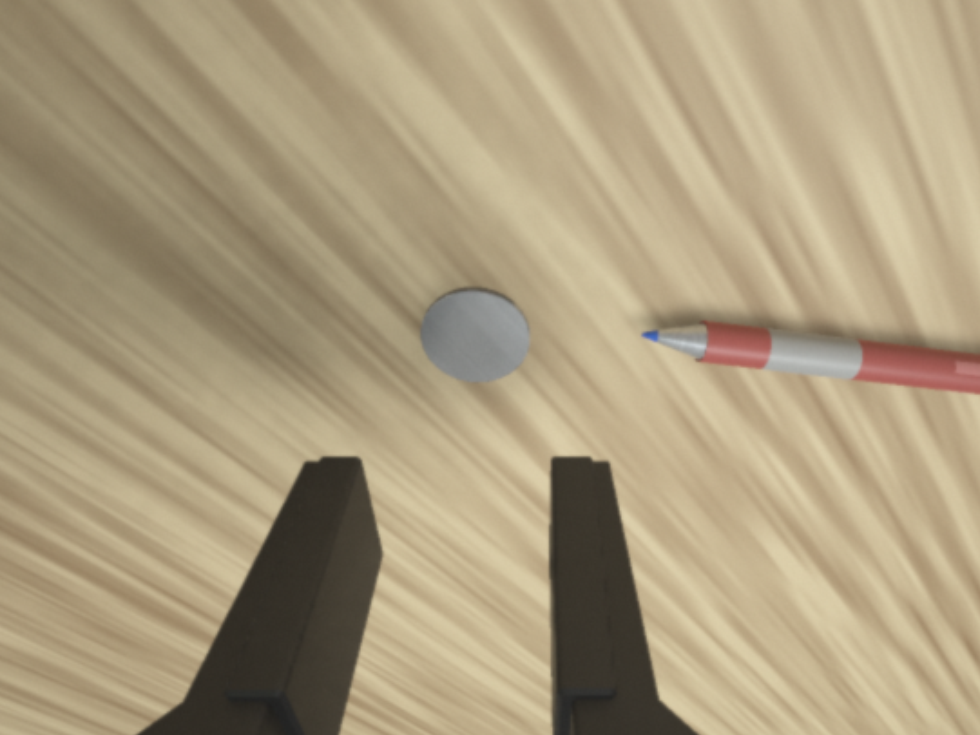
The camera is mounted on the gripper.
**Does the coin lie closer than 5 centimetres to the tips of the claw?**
Yep

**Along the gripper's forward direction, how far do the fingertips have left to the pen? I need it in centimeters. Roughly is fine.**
3 centimetres

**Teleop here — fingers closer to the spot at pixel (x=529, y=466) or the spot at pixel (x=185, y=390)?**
The spot at pixel (x=529, y=466)

